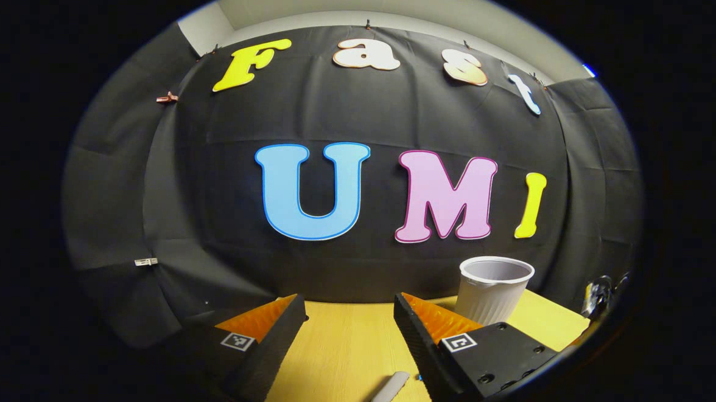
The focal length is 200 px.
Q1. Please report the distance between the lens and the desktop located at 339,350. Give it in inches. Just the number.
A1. 14.1

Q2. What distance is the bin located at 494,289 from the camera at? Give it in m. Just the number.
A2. 0.325

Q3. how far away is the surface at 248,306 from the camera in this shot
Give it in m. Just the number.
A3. 0.504

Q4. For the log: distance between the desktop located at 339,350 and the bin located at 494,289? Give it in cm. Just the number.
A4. 42.1

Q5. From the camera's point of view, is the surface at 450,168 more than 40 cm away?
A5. Yes

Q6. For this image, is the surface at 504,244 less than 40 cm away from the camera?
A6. No

